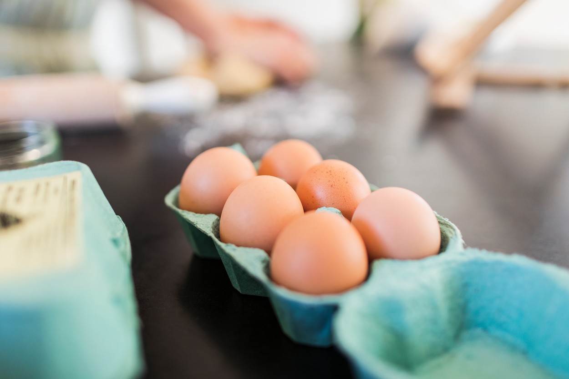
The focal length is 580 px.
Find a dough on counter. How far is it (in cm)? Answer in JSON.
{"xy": [231, 74], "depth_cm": 70.2}
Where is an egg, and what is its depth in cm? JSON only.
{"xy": [319, 255], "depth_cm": 27.9}
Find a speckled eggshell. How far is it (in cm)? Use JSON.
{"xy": [332, 187], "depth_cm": 32.9}
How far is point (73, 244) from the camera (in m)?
0.258
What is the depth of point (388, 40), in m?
1.030
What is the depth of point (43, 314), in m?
0.243
